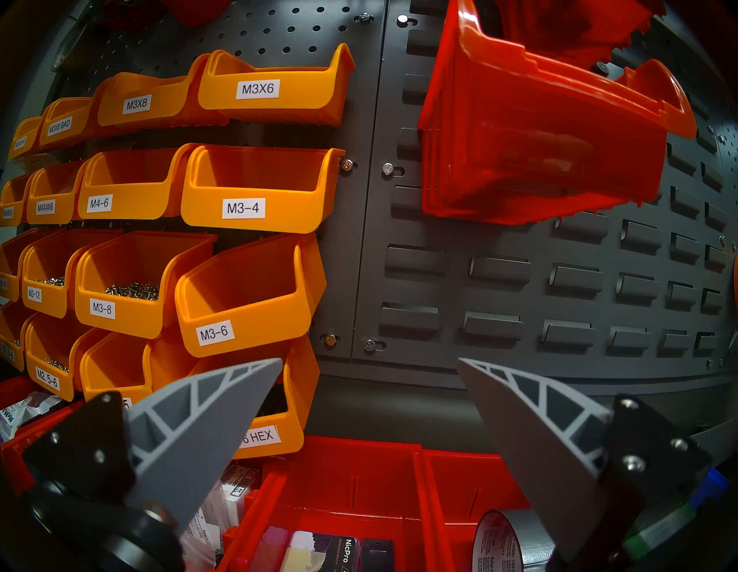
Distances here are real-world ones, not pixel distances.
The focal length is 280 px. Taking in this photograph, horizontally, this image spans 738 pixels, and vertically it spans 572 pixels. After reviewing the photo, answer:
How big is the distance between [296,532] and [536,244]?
304 millimetres

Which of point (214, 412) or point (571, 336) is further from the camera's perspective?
point (571, 336)

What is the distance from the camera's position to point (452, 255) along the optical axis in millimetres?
237

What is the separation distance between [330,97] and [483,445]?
0.297 meters

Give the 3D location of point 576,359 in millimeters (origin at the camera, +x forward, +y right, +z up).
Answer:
(238, 193, -67)

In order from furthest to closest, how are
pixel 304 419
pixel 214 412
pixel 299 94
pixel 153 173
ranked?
pixel 153 173 → pixel 304 419 → pixel 299 94 → pixel 214 412

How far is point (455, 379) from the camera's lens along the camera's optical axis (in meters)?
0.249

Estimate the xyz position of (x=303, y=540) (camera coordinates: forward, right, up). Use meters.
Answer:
(0.178, -0.047, -0.186)

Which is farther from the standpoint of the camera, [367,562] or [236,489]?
[236,489]

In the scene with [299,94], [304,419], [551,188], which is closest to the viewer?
[551,188]

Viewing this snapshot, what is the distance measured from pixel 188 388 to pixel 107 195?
18.6cm

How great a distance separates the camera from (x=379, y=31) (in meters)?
0.225

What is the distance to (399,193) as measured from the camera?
23.4 cm

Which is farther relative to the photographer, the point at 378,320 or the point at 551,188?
the point at 378,320

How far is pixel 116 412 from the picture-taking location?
53 millimetres

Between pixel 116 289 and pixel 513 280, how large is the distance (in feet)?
1.101

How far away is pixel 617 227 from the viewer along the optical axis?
0.227m

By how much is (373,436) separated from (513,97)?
0.256 metres

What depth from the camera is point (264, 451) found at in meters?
0.168

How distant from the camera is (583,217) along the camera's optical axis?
22.8 cm

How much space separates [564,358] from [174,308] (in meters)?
0.323

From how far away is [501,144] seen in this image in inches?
3.59

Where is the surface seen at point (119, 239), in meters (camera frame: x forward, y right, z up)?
(0.212, -0.217, 0.042)
